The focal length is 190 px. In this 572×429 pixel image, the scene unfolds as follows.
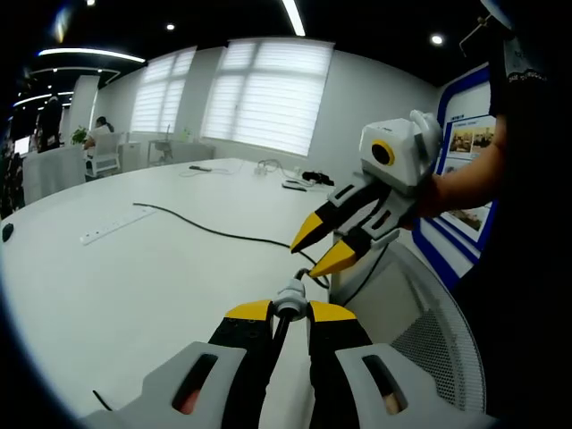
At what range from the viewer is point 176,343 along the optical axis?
18.9cm

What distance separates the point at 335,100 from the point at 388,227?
7.775 ft

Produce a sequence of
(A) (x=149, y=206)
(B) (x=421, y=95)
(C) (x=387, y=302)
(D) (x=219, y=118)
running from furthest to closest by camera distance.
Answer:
(D) (x=219, y=118)
(B) (x=421, y=95)
(A) (x=149, y=206)
(C) (x=387, y=302)

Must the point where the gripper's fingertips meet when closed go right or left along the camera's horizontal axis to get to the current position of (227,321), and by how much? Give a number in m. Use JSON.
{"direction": "left", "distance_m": 0.033}

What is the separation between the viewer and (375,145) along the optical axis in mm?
161

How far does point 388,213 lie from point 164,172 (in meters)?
1.239

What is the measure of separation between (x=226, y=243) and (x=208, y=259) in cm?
8.7

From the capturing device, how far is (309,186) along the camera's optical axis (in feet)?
4.890

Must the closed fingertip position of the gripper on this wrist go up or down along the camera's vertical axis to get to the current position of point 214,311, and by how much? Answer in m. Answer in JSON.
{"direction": "down", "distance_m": 0.099}

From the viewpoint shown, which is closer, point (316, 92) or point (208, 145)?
point (316, 92)

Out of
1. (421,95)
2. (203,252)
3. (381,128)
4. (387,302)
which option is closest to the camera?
(381,128)

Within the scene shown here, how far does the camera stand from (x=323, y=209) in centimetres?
21.8

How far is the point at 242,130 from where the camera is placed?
245.1cm

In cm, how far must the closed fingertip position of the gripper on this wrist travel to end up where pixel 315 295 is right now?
27.8

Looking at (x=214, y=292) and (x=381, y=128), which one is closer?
(x=381, y=128)

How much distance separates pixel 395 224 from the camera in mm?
167

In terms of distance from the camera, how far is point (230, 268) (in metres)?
0.386

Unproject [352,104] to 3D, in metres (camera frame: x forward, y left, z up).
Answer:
(1.928, -0.780, 1.382)

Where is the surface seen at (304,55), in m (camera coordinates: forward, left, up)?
(1.884, -0.211, 2.202)

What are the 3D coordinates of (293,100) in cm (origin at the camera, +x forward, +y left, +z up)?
(214.6, -6.1, 152.5)

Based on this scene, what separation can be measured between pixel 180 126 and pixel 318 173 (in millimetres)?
2754

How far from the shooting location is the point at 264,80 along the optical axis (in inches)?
84.20

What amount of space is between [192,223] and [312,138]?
2051mm

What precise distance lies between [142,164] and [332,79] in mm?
3664

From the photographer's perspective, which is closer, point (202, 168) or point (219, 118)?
point (202, 168)

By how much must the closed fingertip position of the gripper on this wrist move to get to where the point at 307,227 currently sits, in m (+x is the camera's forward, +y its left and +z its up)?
(0.098, -0.018, 0.047)

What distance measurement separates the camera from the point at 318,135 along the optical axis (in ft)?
7.159
